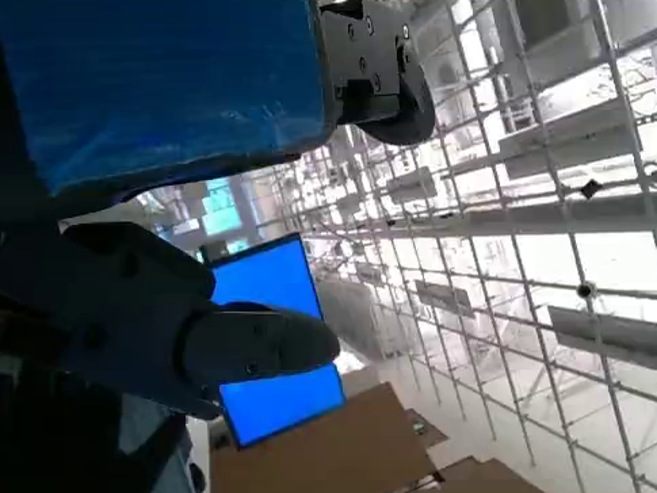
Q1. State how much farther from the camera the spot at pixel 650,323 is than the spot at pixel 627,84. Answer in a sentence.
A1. The offset in depth of the spot at pixel 650,323 relative to the spot at pixel 627,84 is 0.41 meters.

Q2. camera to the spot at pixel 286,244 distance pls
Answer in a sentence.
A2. From the viewpoint of this photo, the spot at pixel 286,244 is 1.54 meters away.

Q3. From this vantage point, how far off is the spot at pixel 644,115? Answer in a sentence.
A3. Measured from the camera, the spot at pixel 644,115 is 2.59 meters away.

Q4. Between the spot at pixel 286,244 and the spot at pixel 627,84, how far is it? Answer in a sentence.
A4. The 3D distance between the spot at pixel 627,84 and the spot at pixel 286,244 comes to 2.13 meters.

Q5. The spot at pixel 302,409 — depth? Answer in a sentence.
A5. Looking through the camera, the spot at pixel 302,409 is about 1.71 meters away.

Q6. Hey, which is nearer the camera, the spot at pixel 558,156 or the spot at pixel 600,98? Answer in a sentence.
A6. For the spot at pixel 558,156 versus the spot at pixel 600,98, closer to the camera is the spot at pixel 600,98.

